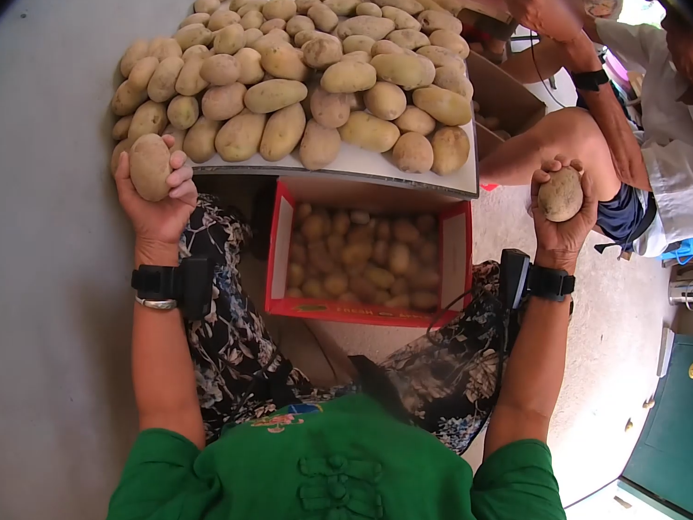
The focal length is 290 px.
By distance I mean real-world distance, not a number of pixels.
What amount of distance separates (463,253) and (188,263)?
1.606 feet

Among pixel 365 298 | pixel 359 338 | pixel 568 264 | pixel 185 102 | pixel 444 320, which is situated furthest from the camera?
pixel 359 338

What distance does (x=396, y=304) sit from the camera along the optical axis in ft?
2.074

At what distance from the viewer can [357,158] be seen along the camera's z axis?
1.253 ft

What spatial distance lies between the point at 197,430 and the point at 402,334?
59.6 centimetres

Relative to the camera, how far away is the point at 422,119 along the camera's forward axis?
355 mm

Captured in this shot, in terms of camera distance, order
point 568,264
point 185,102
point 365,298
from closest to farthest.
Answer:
point 568,264, point 185,102, point 365,298

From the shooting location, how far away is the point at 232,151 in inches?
13.27

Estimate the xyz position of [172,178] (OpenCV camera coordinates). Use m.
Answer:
(-0.163, -0.081, 0.228)

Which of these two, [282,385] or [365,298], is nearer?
[282,385]

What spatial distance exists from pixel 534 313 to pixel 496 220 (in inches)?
24.34

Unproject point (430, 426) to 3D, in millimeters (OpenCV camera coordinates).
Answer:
(118, 226, 334)

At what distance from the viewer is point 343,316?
1.695 ft

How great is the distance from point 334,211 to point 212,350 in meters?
0.457

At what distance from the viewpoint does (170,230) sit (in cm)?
26.7

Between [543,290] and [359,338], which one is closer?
[543,290]

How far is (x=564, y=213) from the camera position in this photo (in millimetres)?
235

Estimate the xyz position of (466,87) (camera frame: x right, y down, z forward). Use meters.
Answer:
(0.187, -0.276, 0.365)

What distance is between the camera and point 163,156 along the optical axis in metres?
0.215

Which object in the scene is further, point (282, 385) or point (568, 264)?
point (282, 385)

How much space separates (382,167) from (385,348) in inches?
20.31

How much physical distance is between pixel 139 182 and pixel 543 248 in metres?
0.433

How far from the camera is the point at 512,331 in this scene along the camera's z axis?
0.319 meters
